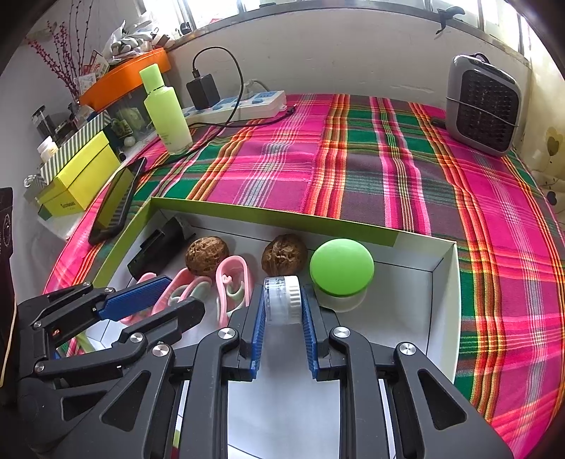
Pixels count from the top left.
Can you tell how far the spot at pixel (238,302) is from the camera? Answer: 126mm
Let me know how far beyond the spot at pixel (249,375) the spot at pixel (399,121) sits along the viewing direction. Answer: 188mm
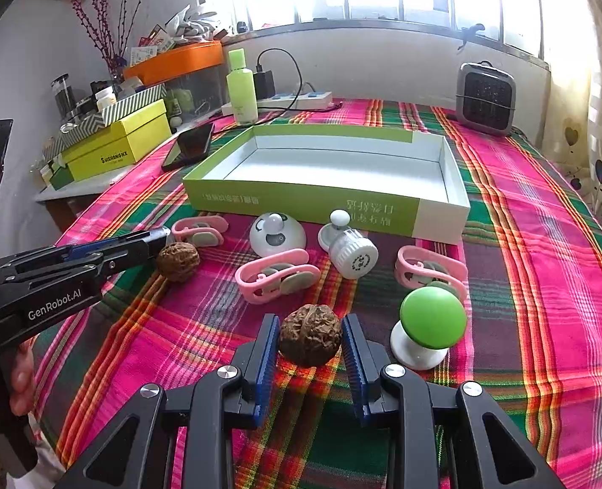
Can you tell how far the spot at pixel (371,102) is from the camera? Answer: 516mm
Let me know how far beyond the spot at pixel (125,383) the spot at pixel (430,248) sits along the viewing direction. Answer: 56mm
